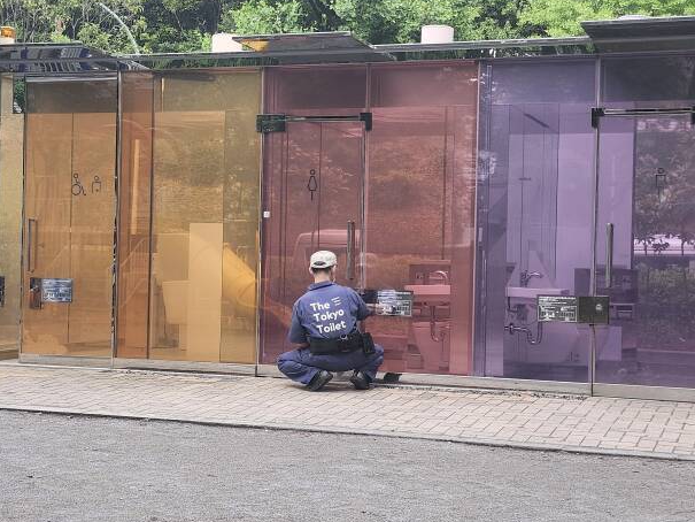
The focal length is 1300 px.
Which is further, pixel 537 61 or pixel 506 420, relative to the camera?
pixel 537 61

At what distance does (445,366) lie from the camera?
13412 mm

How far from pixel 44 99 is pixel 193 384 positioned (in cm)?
420

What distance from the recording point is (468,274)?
13325 millimetres

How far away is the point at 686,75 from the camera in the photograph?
41.4 ft

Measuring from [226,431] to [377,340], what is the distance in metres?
3.88

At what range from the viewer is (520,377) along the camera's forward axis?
1310 centimetres

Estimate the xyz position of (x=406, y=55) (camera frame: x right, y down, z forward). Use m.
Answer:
(0.61, -2.15, 13.63)

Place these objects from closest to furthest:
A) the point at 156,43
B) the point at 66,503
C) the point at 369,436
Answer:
1. the point at 66,503
2. the point at 369,436
3. the point at 156,43

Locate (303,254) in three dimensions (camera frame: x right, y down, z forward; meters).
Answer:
(-0.47, -0.07, 14.09)

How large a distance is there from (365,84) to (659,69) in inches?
121

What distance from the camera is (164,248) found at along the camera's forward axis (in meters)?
14.6

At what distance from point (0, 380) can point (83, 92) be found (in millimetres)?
3615

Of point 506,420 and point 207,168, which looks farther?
point 207,168

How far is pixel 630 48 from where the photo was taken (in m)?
12.7

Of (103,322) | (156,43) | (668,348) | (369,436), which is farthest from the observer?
(156,43)

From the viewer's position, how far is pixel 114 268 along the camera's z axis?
14745 millimetres

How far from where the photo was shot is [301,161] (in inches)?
555

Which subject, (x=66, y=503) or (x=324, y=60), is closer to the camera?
(x=66, y=503)

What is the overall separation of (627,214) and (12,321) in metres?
7.25

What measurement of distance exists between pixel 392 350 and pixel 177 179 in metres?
3.15

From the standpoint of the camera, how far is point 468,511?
7204 mm

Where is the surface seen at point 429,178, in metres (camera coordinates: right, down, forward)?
(0.85, -0.86, 13.58)
